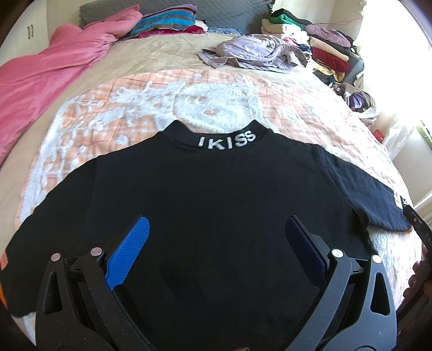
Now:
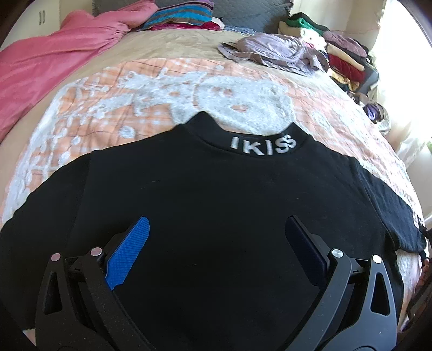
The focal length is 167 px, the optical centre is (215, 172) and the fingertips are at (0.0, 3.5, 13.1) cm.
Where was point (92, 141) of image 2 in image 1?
[96, 148]
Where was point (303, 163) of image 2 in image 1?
[263, 153]
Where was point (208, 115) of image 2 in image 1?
[180, 122]
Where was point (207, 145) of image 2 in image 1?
[181, 145]
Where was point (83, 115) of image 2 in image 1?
[85, 128]
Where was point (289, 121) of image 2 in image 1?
[253, 119]
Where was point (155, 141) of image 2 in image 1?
[142, 145]
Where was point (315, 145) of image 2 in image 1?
[275, 137]
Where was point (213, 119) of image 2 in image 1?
[185, 125]
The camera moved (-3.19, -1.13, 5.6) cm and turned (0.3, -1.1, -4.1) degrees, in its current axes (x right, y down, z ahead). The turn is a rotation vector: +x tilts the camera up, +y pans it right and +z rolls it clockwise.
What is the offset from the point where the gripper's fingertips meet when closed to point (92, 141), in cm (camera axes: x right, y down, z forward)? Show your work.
Match in image 1: (96, 148)
Lens distortion: too large to triangulate
Depth by eye ≈ 16.2 cm
Right of the camera ≈ -15.1 cm
Down from the camera ≈ -3.9 cm
Offset = (right, down, depth) - fingertips = (-15.1, -3.9, 16.2) - (0.0, 3.5, 13.1) = (-15.1, -7.4, 3.1) cm
If I closed now, would that point be between the fingertips? no
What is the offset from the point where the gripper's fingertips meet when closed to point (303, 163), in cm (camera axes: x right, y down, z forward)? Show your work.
Match in image 1: (263, 153)
Lens distortion: too large to triangulate
Depth by eye ≈ 17.6 cm
Right of the camera ≈ 10.4 cm
Down from the camera ≈ -1.0 cm
Offset = (right, down, depth) - fingertips = (10.4, -1.0, 17.6) - (0.0, 3.5, 13.1) = (10.4, -4.5, 4.5) cm
If I closed now, would that point be between the fingertips? no
